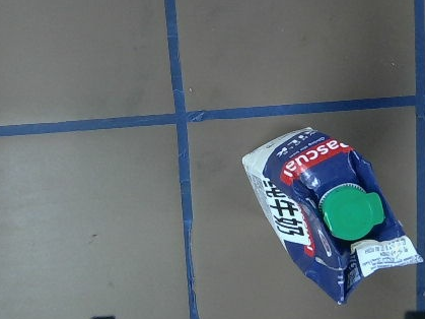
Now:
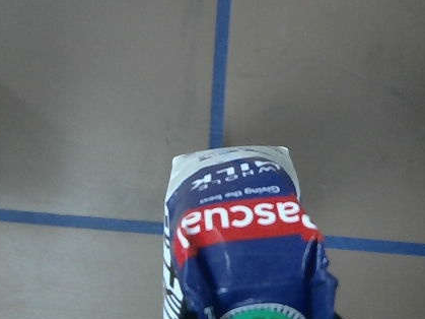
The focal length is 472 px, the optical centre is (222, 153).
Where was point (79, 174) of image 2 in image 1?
[66, 86]
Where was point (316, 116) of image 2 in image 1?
[249, 12]
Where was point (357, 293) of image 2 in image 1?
hidden
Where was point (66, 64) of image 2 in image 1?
out of view
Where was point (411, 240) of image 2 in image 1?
[334, 99]
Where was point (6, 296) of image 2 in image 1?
[19, 199]
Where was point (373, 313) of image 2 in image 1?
hidden
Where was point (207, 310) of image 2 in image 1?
moved
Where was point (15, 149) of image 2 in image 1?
[9, 73]
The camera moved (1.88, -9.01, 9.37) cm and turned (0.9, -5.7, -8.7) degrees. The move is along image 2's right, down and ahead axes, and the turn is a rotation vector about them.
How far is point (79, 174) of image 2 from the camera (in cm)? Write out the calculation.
Match in image 1: (66, 86)
Lens distortion: small
With the camera's turn undone = (66, 86) rotated by (-0.9, 5.7, 8.7) degrees = (128, 77)
Disparity in y = 77 − 174 = -97 px
Pixels from centre = 77 − 153 = -76 px
Depth = (focal length × move down − pixels from centre × move ahead) / disparity = (472 × (-9.01) − (-76) × 9.37) / (-97) = (-4252.72 − (-712.12)) / (-97) = -3540.6 / (-97) = 36.5 cm
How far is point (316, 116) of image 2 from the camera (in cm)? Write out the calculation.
Match in image 1: (249, 12)
Lens distortion: small
With the camera's turn undone = (249, 12) rotated by (-0.9, 5.7, 8.7) degrees = (317, 28)
Disparity in y = 28 − 116 = -88 px
Pixels from centre = 28 − 153 = -125 px
Depth = (focal length × move down − pixels from centre × move ahead) / disparity = (472 × (-9.01) − (-125) × 9.37) / (-88) = (-4252.72 − (-1171.25)) / (-88) = -3081.47 / (-88) = 35.0 cm
